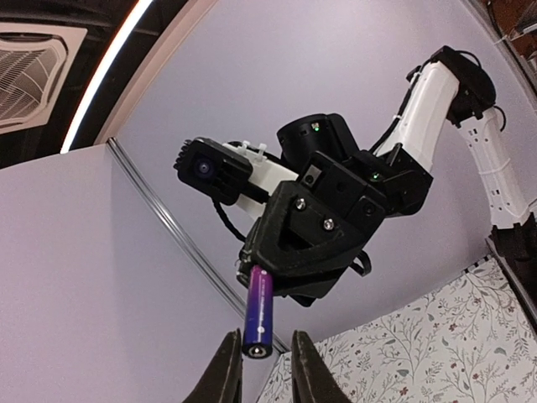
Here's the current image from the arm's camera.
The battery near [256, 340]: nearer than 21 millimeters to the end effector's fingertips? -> yep
